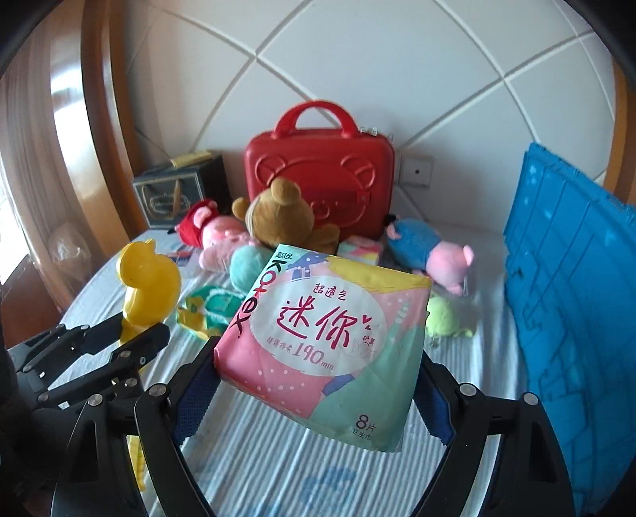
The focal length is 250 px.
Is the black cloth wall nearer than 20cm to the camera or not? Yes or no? not found
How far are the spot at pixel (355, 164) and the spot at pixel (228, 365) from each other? 39.5cm
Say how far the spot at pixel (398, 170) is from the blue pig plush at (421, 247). 23.4cm
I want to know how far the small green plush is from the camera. 32.1cm
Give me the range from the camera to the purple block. no purple block in view
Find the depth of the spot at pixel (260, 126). 52.8cm
